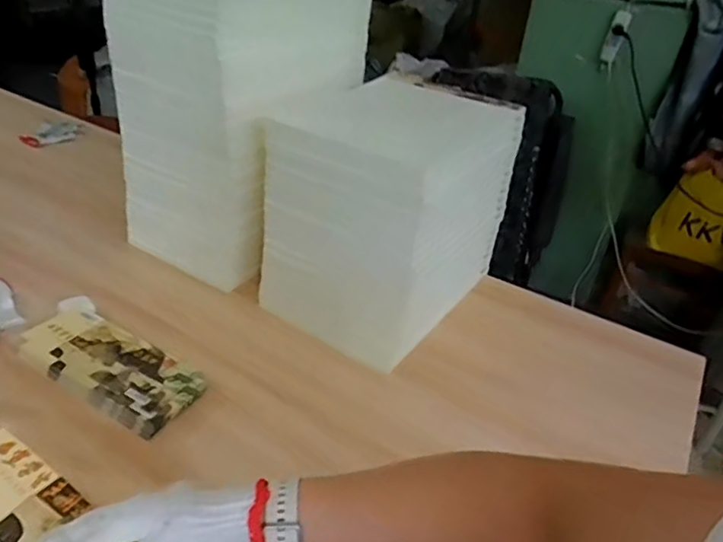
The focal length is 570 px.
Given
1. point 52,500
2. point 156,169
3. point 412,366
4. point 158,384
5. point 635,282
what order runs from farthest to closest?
point 635,282, point 156,169, point 412,366, point 158,384, point 52,500

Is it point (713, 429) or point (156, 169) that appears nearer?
point (156, 169)

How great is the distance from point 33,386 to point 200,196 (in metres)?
0.368

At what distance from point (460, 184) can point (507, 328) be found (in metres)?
0.260

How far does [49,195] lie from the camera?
47.42 inches

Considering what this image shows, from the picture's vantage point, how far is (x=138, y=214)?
3.365ft

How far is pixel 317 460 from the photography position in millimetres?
695

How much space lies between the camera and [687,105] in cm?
187.0

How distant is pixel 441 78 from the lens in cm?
204.1

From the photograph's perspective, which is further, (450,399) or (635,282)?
(635,282)

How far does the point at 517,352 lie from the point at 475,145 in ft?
1.158

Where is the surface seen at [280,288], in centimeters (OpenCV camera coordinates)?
(-12.3, 2.6, 86.1)

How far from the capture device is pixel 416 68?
221.4 centimetres

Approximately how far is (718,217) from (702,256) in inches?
8.55

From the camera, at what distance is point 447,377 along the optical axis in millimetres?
866

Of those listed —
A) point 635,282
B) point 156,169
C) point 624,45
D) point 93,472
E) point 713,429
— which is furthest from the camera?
point 635,282

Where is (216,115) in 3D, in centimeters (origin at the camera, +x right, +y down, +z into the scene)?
(-21.8, -23.4, 85.3)

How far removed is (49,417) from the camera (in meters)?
0.713

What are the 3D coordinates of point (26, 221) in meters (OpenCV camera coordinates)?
(-0.652, -0.097, 1.103)

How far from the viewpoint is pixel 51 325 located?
82.7cm

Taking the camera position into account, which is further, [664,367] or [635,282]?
[635,282]

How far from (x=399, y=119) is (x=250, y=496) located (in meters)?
0.754

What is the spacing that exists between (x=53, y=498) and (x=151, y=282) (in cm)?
67.1
